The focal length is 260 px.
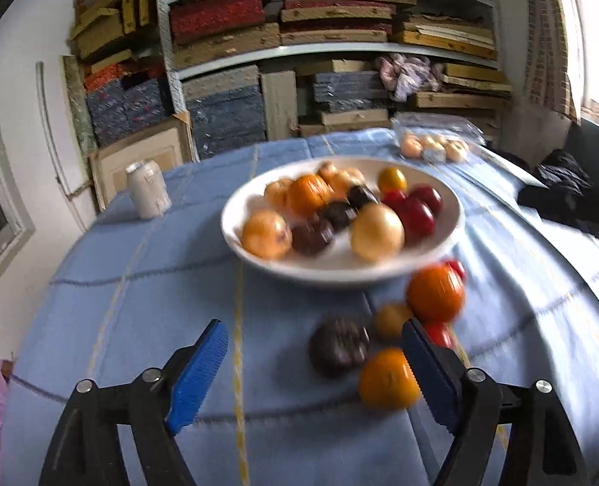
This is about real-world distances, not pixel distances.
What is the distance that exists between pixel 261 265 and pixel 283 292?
39 millimetres

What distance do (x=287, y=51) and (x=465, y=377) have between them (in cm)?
135.7

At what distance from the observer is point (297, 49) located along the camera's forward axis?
1.008 m

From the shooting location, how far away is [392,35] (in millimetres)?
997

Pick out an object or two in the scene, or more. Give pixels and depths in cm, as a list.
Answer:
- loose orange fruit [389,380]: 11.3 cm
- dark brown fruit [338,347]: 15.0 cm

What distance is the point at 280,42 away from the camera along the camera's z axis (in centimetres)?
98.0

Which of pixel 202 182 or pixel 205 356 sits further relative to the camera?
pixel 202 182

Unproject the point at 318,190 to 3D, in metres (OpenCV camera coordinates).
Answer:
(0.020, -0.056, 0.274)

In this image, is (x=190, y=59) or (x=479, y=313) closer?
(x=479, y=313)

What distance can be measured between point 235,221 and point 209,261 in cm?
5.1

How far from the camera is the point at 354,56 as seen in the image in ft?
3.766

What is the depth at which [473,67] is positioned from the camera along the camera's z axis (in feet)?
3.241

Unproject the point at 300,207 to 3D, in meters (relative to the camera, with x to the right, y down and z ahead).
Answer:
(0.001, -0.037, 0.277)

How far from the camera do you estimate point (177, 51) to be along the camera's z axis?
918 millimetres

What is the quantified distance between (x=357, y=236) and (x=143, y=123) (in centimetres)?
148.6

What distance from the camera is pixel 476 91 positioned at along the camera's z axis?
3.440 feet

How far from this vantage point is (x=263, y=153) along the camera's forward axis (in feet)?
1.788
